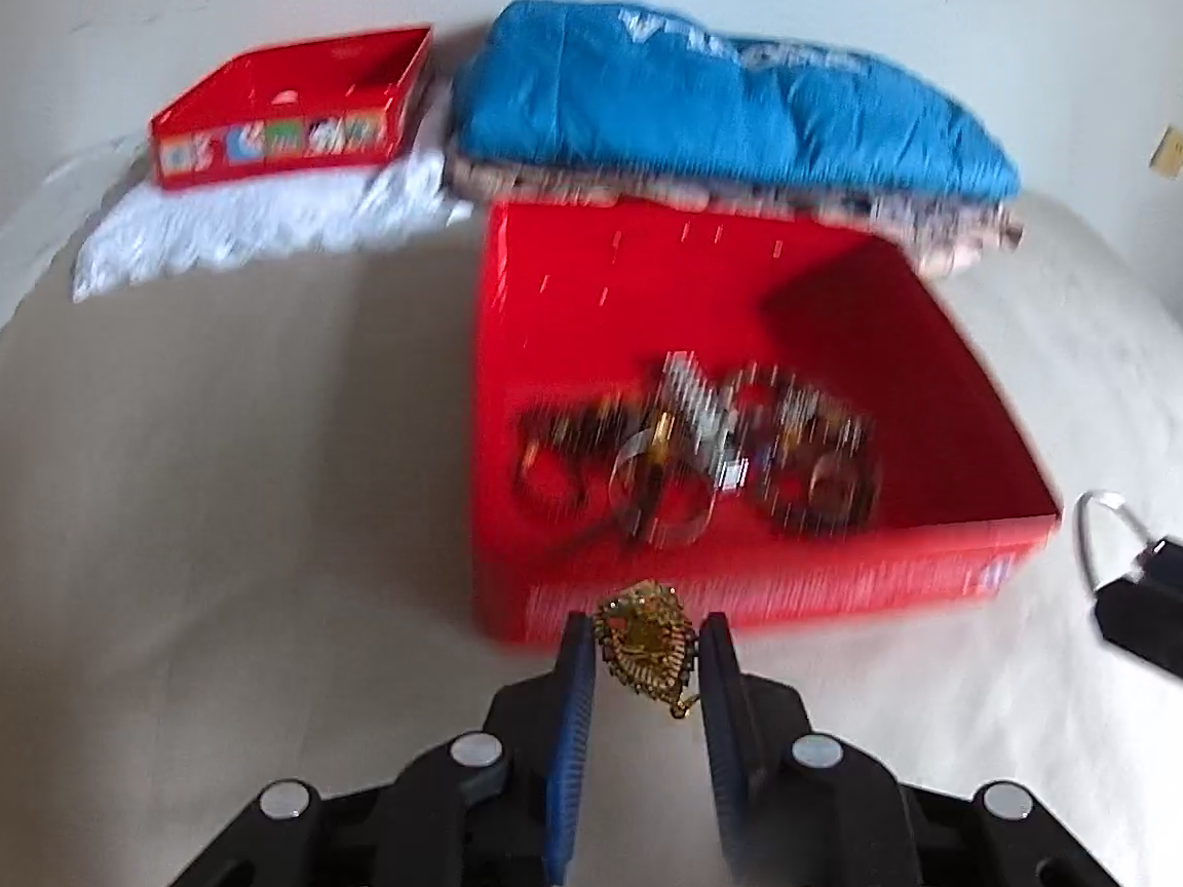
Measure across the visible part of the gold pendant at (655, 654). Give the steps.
Real span: about 2.9 cm
Opposite edges: (622, 590), (687, 716)
Span in the image = sqrt((687 - 622)^2 + (716 - 590)^2) = 142 px
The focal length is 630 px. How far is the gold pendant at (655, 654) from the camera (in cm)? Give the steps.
Depth = focal length * real span / span in the image = 630 * 2.9 / 142 = 12.9 cm
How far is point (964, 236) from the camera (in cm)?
48.2
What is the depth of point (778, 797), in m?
0.073
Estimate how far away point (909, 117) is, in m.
0.428
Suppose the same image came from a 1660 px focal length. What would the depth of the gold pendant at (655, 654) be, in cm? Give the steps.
Depth = focal length * real span / span in the image = 1660 * 2.9 / 142 = 33.9 cm
